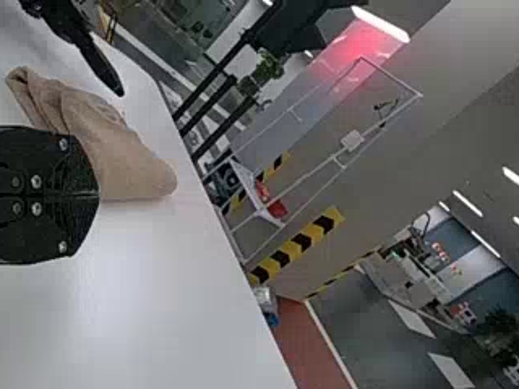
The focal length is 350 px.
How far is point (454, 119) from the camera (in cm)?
196.0
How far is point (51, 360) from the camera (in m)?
0.26
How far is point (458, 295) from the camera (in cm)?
1208.5
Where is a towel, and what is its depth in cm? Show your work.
Location: (64, 109)
Endpoints: (24, 67), (152, 198)
Span in pixels = sqrt((152 - 24)^2 + (198 - 67)^2) = 183 px
True span ≈ 23.7 cm
Distance = focal length * true span / span in pixels = 350 * 23.7 / 183 = 45.3 cm
